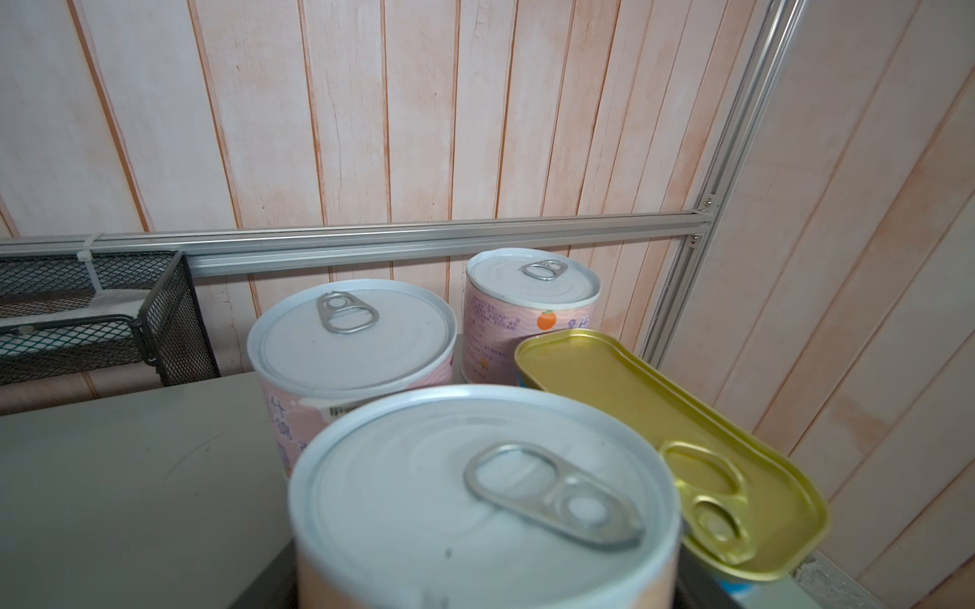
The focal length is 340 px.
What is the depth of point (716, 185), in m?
0.586
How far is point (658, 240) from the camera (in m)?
0.620
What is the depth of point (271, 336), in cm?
12.5
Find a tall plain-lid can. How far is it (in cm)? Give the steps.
Location: (353, 341)
Edge pixels: (265, 398), (441, 298)
Span in pixels = sqrt((441 - 265)**2 + (398 - 298)**2) = 202 px
Real span ~ 7.5 cm
Depth = focal length * real span / span in pixels = 340 * 7.5 / 202 = 12.6 cm
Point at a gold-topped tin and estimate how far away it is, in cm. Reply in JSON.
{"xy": [753, 506], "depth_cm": 9.3}
